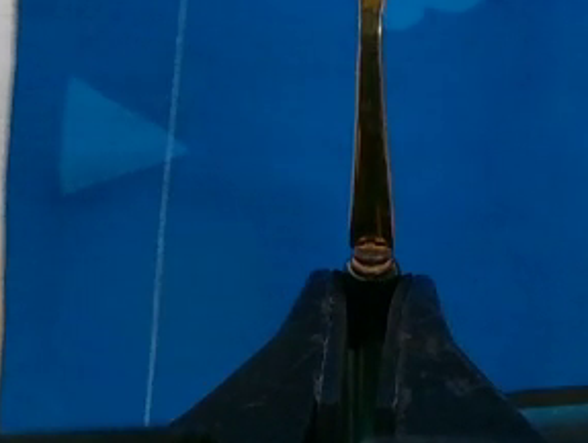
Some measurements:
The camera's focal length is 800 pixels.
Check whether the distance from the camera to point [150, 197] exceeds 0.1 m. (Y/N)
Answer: Y
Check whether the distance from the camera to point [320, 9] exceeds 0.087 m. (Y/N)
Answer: Y
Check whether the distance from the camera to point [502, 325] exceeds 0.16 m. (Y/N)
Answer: Y
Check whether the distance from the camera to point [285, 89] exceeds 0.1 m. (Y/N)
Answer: Y
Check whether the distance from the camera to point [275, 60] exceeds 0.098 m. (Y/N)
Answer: Y
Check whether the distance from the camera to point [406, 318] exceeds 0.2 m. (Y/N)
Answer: N
